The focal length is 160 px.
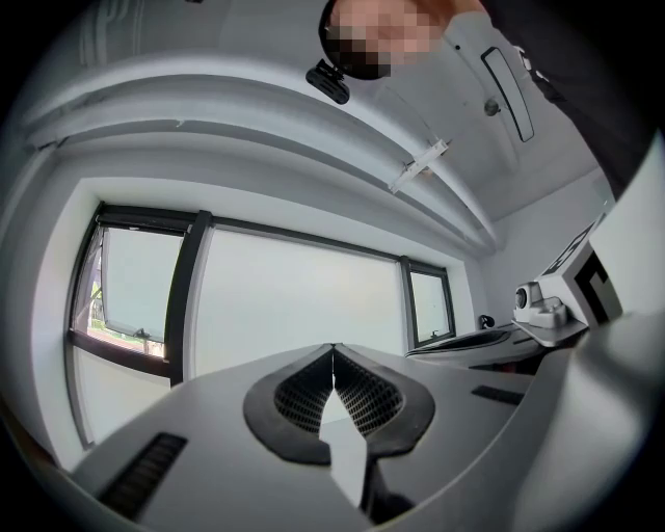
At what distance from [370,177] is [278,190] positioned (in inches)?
21.51

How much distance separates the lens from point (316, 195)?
789mm

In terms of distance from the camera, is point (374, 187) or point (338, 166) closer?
point (338, 166)

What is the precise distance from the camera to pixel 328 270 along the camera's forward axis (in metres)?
1.084

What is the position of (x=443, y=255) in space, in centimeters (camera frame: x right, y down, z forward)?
(111.4, -12.5, 141.0)

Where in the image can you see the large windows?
(292, 302)

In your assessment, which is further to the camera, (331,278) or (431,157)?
(331,278)

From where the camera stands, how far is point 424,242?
1.206 m

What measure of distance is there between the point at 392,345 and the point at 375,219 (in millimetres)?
993

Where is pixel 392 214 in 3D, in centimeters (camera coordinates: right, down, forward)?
(43.0, -38.9, 108.3)

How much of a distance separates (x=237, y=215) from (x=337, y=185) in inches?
23.84

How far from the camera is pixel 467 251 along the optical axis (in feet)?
6.017

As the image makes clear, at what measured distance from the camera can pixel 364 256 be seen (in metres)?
1.249

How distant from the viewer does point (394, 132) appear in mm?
559

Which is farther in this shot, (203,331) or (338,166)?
(338,166)

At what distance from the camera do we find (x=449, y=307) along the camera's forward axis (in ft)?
5.477

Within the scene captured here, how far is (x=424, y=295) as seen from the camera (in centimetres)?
150.3

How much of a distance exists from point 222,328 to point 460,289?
7.650 feet
